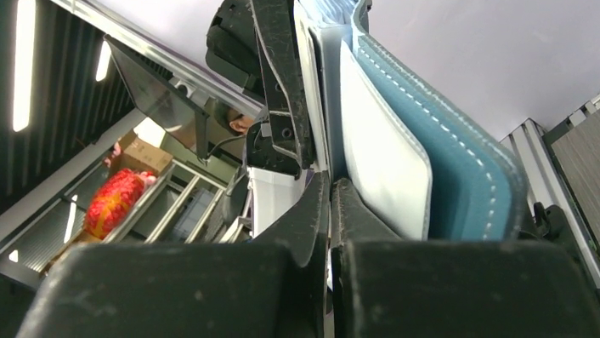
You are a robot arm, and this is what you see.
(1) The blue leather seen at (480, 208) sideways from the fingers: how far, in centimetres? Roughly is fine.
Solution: Right: 4 centimetres
